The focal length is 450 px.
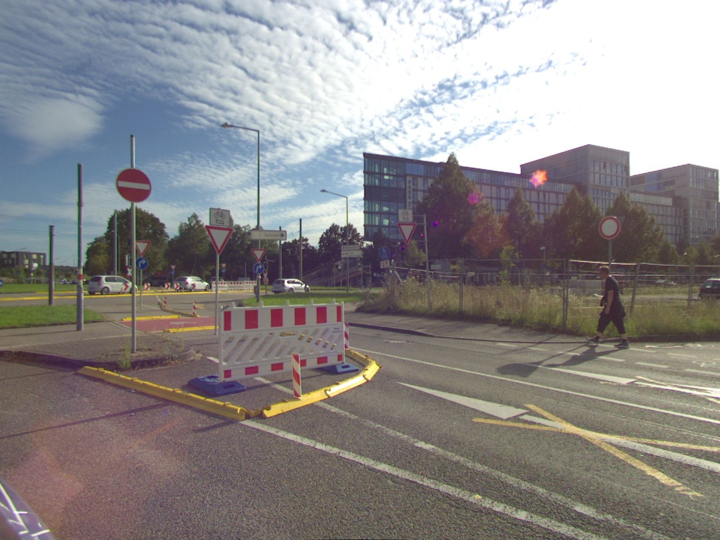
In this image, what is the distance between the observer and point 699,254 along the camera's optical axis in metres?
71.9

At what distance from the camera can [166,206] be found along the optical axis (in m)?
7.99

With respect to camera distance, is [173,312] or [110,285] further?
[110,285]

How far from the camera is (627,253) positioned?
58.8 m

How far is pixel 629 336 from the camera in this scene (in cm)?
1101

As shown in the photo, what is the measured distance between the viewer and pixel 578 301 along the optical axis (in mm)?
13865

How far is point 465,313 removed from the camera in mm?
14545

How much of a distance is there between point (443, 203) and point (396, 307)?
30620 mm

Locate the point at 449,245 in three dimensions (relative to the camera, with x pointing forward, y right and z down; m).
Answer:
(45.72, 9.13, -2.38)

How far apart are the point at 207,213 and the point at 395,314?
8195mm

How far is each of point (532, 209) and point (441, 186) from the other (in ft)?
46.3

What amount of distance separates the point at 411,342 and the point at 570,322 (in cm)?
471

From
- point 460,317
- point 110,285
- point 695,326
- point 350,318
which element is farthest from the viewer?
point 110,285

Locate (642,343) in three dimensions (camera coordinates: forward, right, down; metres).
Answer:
(10.42, 6.57, 1.66)

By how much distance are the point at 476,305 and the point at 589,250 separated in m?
47.2

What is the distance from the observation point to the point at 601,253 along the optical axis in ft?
187

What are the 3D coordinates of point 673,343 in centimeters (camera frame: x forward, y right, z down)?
(1057, 740, 169)

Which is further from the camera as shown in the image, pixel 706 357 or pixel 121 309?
pixel 121 309

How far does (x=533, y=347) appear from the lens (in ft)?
32.4

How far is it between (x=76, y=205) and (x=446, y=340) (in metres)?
10.8

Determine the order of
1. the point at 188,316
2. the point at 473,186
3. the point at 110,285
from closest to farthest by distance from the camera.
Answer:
1. the point at 188,316
2. the point at 110,285
3. the point at 473,186

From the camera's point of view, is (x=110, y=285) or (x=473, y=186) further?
(x=473, y=186)

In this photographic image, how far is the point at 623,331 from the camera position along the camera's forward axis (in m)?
10.1
